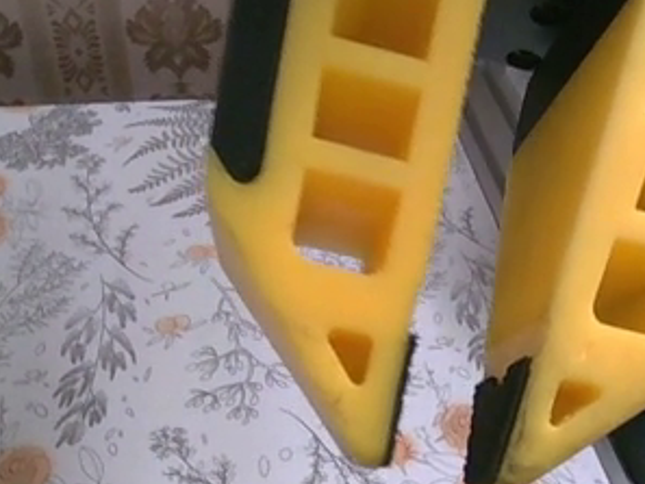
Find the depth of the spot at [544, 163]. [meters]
Estimated at 0.113 meters.
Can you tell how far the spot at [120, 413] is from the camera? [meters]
0.399 meters.
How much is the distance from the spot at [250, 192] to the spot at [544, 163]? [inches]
1.7 inches
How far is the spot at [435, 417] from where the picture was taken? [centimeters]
It's roughly 39.8 centimeters from the lens.
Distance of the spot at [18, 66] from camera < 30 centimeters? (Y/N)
N
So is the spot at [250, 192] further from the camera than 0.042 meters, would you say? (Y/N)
Y
